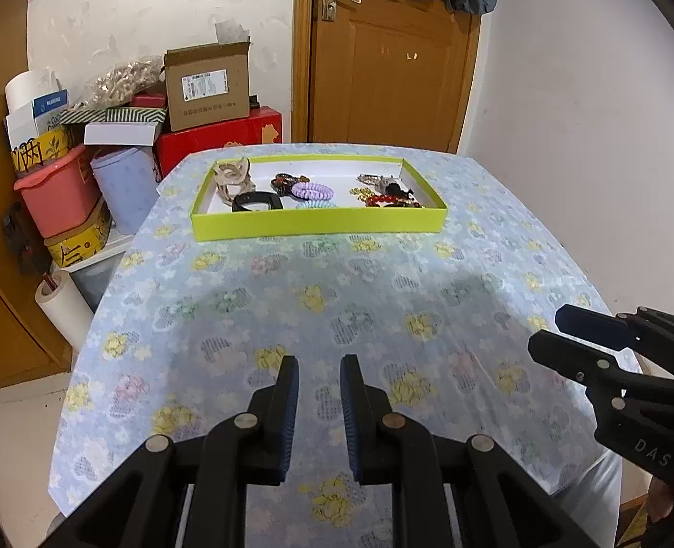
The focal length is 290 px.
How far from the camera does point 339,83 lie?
3.021ft

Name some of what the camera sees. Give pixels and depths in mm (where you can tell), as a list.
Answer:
- flowered tablecloth (346, 294): 245 mm
- purple coil hair tie (314, 192)
- beige clip (233, 177): 321 mm
- black band (254, 197)
- green tray (316, 223): 292 mm

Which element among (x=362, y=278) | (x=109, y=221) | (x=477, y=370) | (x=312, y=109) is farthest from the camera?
(x=312, y=109)

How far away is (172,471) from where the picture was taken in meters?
0.056

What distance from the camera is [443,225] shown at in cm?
34.5

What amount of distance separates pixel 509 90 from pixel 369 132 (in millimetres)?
771

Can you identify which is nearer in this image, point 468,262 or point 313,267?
point 313,267

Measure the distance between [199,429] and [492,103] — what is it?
5.424ft

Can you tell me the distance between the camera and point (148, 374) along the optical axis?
170 mm

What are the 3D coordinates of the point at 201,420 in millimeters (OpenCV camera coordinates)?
(-84, 92, 153)

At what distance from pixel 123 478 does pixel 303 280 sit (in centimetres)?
21.4

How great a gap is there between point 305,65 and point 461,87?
2.643ft

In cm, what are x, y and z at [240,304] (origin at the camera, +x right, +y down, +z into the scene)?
(-7.8, 2.4, 22.7)

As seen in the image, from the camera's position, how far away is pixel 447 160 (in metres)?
0.530

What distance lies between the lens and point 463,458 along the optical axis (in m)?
0.062

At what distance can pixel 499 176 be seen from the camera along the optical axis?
1283mm

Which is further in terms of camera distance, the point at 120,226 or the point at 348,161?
the point at 120,226

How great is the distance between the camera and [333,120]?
1019 mm
